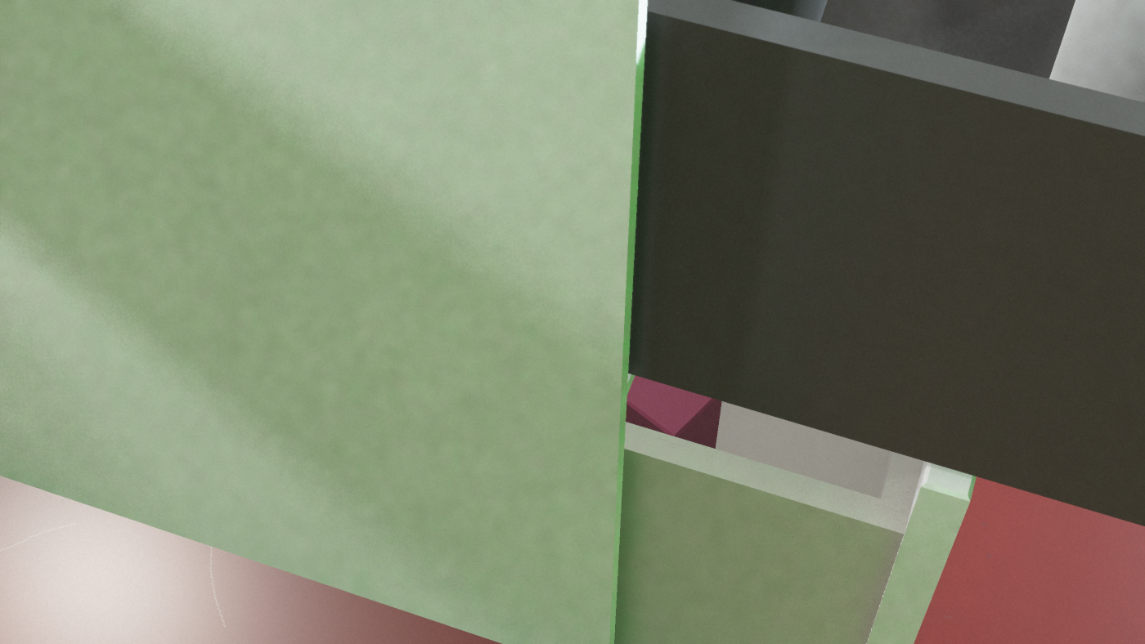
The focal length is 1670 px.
Measured from the camera, the farther of the point at (200, 122) and the point at (537, 592) is the point at (537, 592).
The nearer to the camera, of the point at (321, 230) and the point at (635, 412), is the point at (321, 230).
From the look of it, the point at (998, 48) is 47.1 cm from the camera.
The picture puts the point at (222, 555) at a depth of 56.3 cm.
The camera depth at the point at (409, 501) is 48.6 cm.
